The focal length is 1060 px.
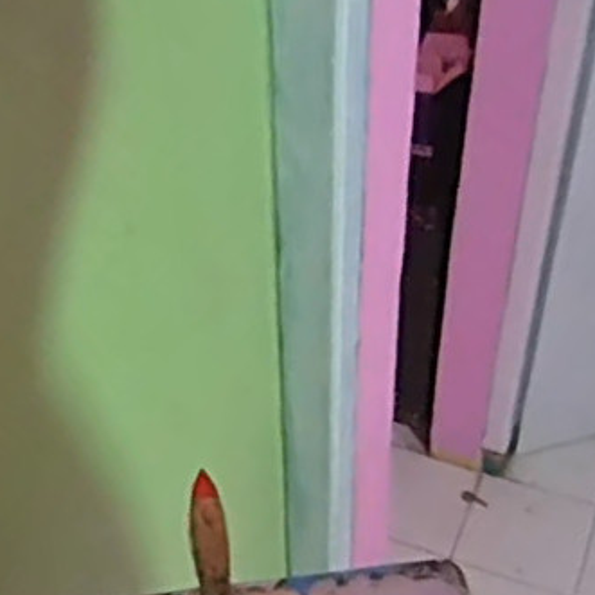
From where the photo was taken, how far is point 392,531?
2644 mm

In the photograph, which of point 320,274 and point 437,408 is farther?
point 437,408

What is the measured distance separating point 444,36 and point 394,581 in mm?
2110

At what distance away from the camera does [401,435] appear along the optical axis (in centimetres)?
282.3

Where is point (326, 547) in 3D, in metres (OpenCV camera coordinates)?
(0.037, 0.321, 1.350)

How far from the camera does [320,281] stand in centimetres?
112.0

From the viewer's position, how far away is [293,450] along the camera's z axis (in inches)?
49.90

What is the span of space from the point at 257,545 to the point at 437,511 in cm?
154.4

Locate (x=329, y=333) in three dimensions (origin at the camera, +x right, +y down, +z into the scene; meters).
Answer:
(0.035, 0.040, 1.173)

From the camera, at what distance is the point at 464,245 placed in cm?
268.9

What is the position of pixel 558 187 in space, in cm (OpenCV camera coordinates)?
(61.9, -25.9, 258.6)

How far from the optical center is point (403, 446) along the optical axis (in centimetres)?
283.4

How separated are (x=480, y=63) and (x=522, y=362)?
0.851m

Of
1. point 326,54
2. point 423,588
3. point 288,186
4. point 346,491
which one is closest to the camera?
point 423,588

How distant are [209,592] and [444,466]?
90.94 inches

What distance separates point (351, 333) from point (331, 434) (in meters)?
0.161

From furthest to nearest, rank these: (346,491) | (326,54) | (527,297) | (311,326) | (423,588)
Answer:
(527,297) > (346,491) > (311,326) > (326,54) > (423,588)

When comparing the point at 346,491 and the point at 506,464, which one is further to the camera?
the point at 506,464

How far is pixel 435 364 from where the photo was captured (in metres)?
2.774

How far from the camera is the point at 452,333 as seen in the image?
278.1cm

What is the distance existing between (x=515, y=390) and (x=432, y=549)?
482 mm

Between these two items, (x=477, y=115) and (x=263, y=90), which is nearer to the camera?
(x=263, y=90)

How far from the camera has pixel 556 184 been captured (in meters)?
2.567
